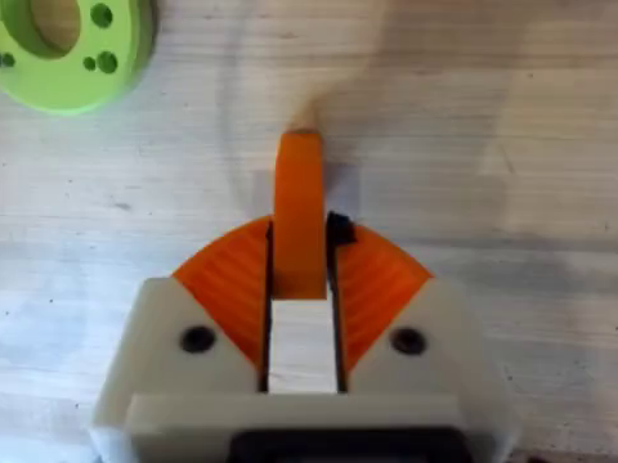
The 3D distance between the disc at (54, 46) and the spot at pixel (551, 225) comes to 11.2 in.
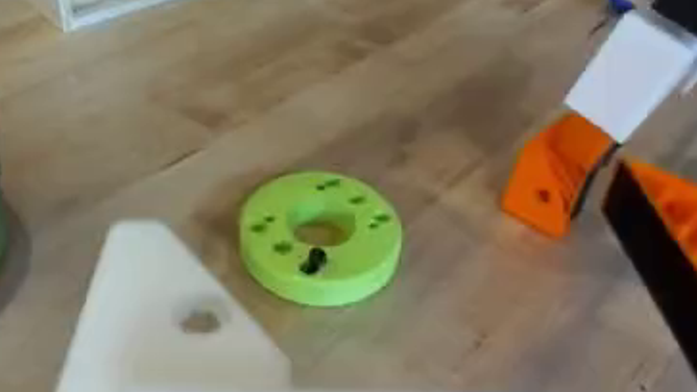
The 3D distance between the disc at (319, 235) and the holder at (363, 254) comes to 1.4 in.
